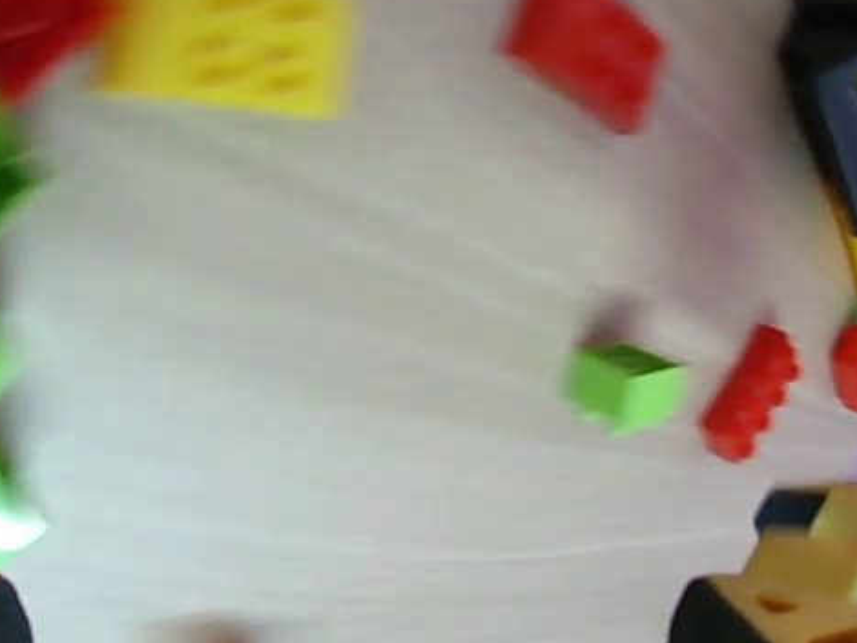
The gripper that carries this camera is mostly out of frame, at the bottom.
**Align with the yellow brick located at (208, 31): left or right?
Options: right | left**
left

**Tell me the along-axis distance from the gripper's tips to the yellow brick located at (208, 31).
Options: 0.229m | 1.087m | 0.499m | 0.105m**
0.105m

